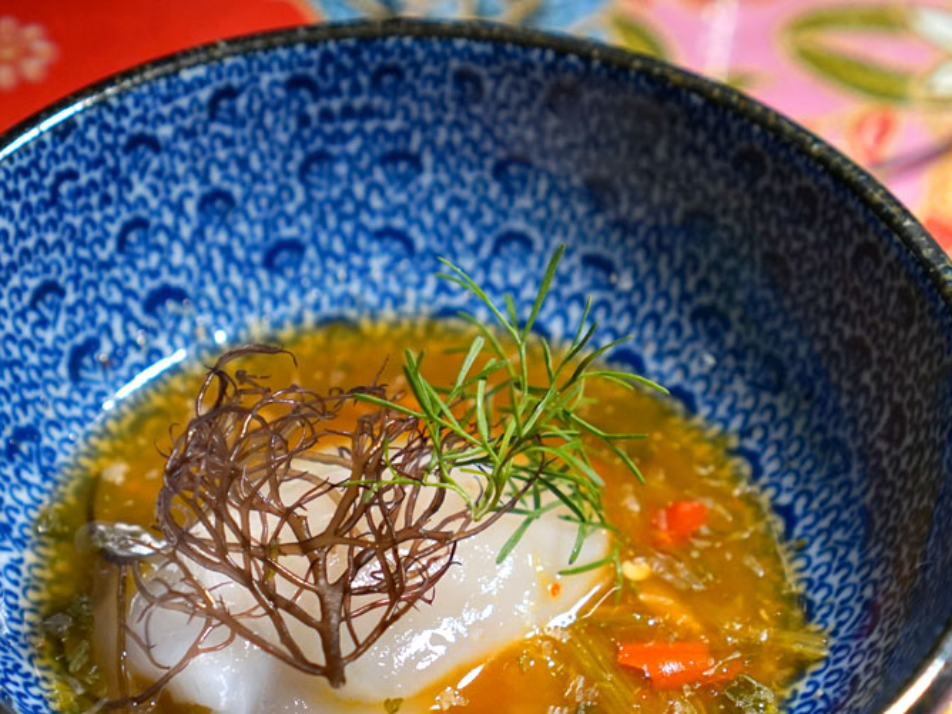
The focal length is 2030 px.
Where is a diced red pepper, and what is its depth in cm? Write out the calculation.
Location: (666, 661)
Edge pixels: (617, 657), (713, 664)
Apparent size = sqrt((713 - 617)^2 + (664 - 657)^2) = 96 px
True size ≈ 1.2 cm
Depth = focal length * true size / apparent size = 2030 * 1.2 / 96 = 25.4 cm
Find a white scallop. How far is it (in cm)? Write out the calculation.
Location: (378, 676)
Edge pixels: (101, 657), (600, 579)
Apparent size = sqrt((600 - 101)^2 + (657 - 579)^2) = 505 px
True size ≈ 5.9 cm
Depth = focal length * true size / apparent size = 2030 * 5.9 / 505 = 23.7 cm
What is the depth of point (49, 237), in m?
0.266
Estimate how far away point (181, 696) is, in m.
0.235
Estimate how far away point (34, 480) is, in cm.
26.2
